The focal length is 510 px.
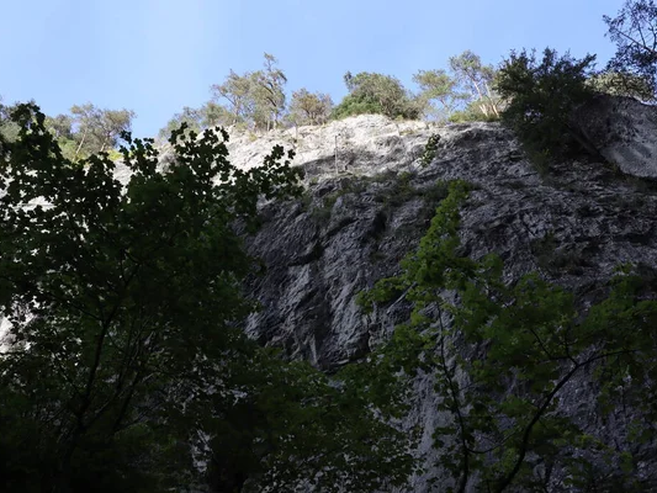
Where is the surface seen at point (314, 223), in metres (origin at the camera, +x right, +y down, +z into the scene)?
(-0.57, -0.95, 21.43)

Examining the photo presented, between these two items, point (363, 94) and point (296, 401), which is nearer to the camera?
point (296, 401)

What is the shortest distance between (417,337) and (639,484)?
274 cm

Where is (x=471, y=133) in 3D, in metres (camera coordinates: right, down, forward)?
(7.43, -5.87, 26.74)

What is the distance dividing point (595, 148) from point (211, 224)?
70.0 ft

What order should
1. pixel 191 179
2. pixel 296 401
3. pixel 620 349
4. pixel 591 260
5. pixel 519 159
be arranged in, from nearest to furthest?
pixel 620 349, pixel 191 179, pixel 296 401, pixel 591 260, pixel 519 159

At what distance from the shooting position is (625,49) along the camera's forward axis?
23528 mm

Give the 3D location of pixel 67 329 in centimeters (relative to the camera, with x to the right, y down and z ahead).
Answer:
(-351, 112, 683)

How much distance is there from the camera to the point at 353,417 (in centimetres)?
702

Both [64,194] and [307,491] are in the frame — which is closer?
[64,194]

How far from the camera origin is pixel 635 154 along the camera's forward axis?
2084 centimetres

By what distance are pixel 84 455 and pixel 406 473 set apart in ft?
17.0

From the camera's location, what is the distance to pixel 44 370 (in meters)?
6.79

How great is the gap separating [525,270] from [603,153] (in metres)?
11.1

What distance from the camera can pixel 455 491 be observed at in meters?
9.89

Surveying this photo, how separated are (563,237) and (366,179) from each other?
10903 mm

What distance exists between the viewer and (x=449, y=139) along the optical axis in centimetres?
2690

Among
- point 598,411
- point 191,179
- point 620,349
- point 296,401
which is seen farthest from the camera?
point 598,411

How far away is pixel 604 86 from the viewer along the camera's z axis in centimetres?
2666

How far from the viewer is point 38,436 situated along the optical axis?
595cm

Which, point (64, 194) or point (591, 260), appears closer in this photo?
point (64, 194)

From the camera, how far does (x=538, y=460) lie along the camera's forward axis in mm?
9435

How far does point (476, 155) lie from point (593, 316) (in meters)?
20.4
